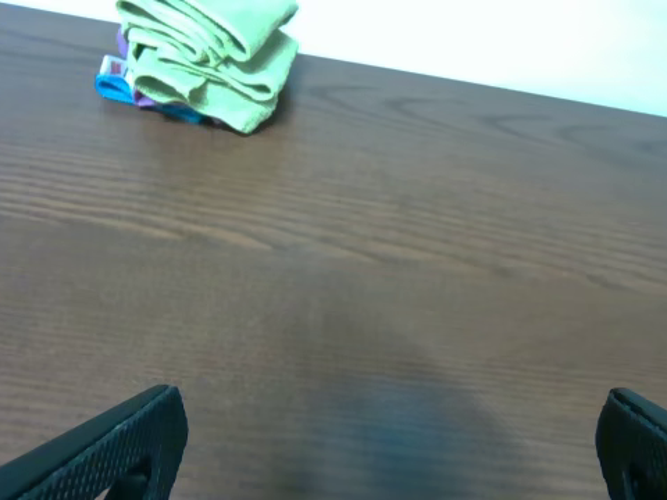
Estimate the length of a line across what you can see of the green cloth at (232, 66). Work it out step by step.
Physical span ≈ 13.8 cm
Endpoints: (129, 66), (289, 66)
Span in the image = 289 − 129 = 160 px
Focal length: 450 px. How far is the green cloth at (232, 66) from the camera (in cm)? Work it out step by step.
Distance from the camera = focal length × physical span / span in the image = 450 × 13.8 / 160 = 38.8 cm
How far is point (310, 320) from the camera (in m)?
0.28
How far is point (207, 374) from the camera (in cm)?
24.2
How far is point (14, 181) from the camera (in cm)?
31.9
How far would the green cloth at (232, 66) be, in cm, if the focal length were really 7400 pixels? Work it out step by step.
Distance from the camera = focal length × physical span / span in the image = 7400 × 13.8 / 160 = 638.2 cm
